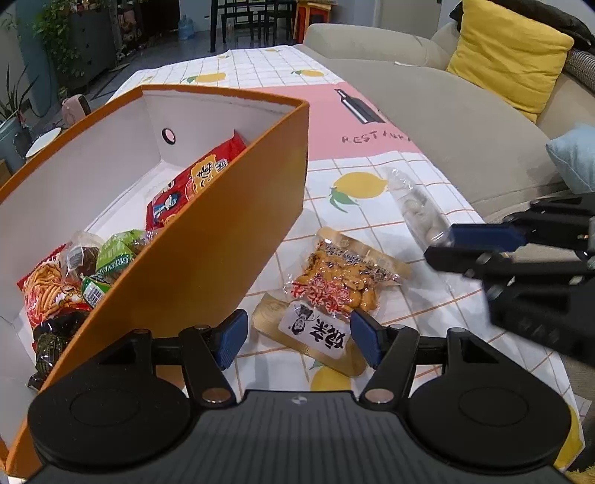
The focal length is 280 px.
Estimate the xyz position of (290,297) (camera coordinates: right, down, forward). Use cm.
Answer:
(-0.6, 3.6, 20.8)

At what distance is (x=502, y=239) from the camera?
0.445 ft

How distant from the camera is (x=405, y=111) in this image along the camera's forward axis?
470 millimetres

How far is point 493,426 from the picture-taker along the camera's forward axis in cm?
4.1

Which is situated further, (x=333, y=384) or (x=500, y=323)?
(x=333, y=384)

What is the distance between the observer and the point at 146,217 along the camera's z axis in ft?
0.788

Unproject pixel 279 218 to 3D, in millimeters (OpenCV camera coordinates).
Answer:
(-16, -25, 225)

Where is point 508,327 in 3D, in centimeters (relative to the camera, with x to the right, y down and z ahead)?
(8.8, 3.3, 8.8)

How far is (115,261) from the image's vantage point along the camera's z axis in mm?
167

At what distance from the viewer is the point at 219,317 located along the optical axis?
187 millimetres

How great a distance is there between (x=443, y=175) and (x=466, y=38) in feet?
2.828

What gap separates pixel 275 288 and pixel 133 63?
12.753 ft

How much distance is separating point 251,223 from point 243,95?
0.389 feet

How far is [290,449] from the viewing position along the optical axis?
0.044 meters

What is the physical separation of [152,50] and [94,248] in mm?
4448

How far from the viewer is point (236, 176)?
0.142 m

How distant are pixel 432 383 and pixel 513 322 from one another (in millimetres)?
60

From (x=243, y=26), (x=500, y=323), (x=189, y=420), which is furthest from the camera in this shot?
(x=243, y=26)

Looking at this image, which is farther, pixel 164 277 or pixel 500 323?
pixel 164 277

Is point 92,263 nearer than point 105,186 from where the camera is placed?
Yes

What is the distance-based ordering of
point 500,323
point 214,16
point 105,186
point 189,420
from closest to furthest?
point 189,420 < point 500,323 < point 105,186 < point 214,16

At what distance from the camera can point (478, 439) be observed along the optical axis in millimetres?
39

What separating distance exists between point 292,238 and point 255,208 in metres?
0.083
